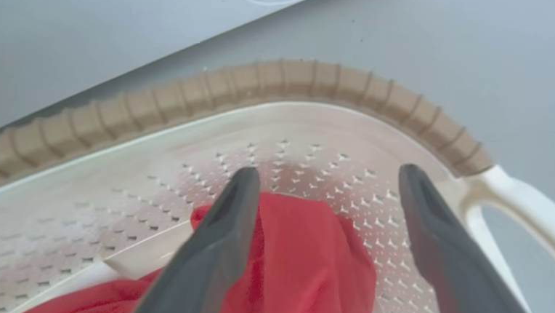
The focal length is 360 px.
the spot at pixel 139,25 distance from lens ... 19.0 cm
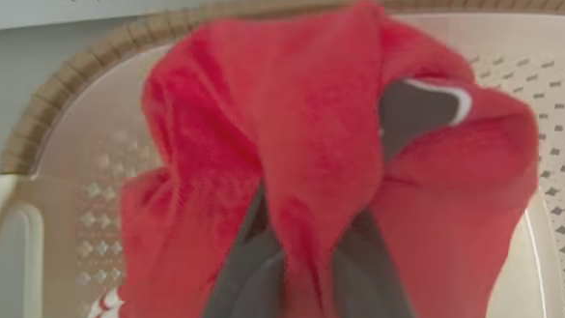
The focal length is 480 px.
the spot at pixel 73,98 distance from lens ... 19.2 cm
